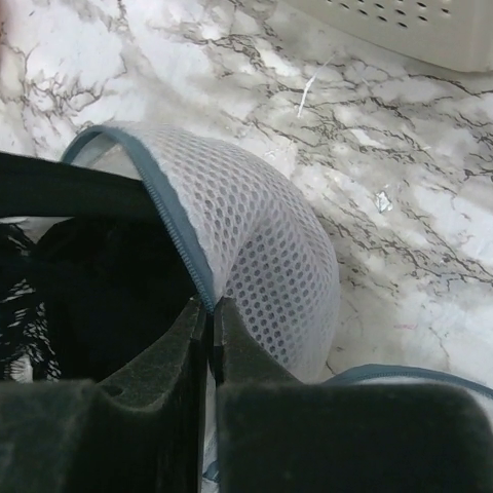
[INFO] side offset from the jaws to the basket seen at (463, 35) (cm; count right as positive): 11
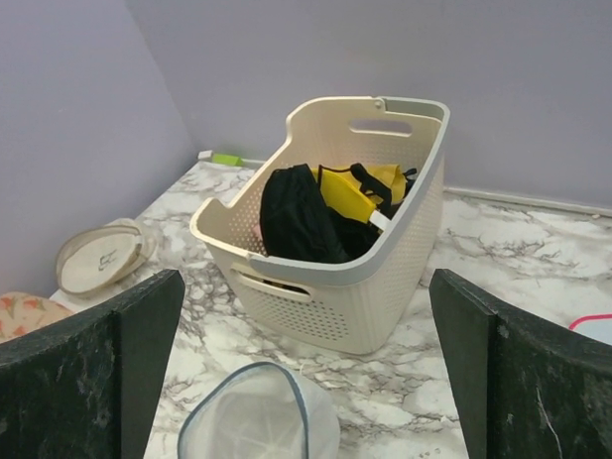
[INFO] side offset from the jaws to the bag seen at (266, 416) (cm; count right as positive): -6
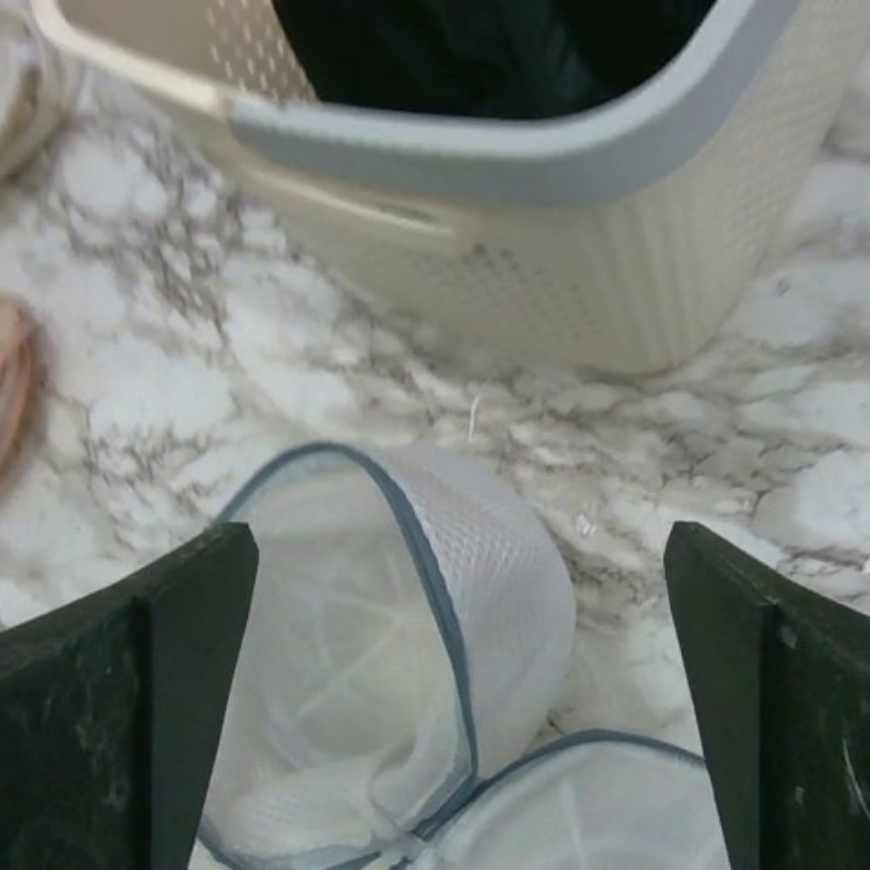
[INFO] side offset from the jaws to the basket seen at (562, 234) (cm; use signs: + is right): 3
